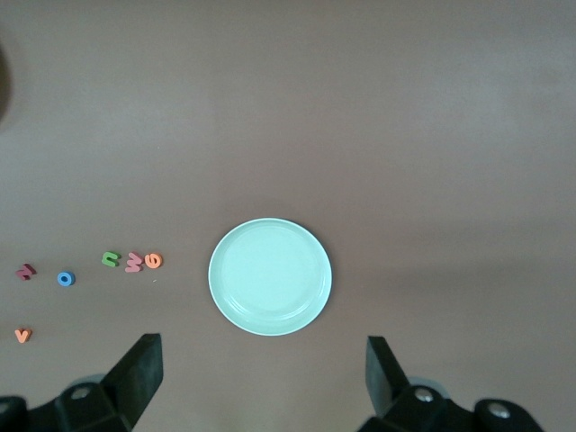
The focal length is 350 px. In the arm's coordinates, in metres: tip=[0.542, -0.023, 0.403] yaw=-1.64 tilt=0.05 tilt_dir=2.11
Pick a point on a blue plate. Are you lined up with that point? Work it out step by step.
Blue plate: at (268, 272)
Spot straight below the gripper: (291, 217)
Gap right in the picture ≈ -0.040 m
Gap up in the picture ≈ -0.091 m
Picture right, in the arm's axes = (cos(yaw), sin(yaw)) = (cos(-1.64), sin(-1.64)) = (-0.069, -0.998)
Picture up, in the arm's axes = (-sin(yaw), cos(yaw)) = (0.998, -0.069)
Move = gap right · picture right + gap up · picture up = -0.040 · (-0.069, -0.998) + (-0.091) · (0.998, -0.069) = (-0.088, 0.046) m
Goal = tip + move = (0.542, -0.023) + (-0.088, 0.046) = (0.454, 0.023) m
Distance to move = √((-0.088)² + 0.046²) = 0.099 m
Lined up (within 0.02 m)? 0.099 ≥ 0.02, so no
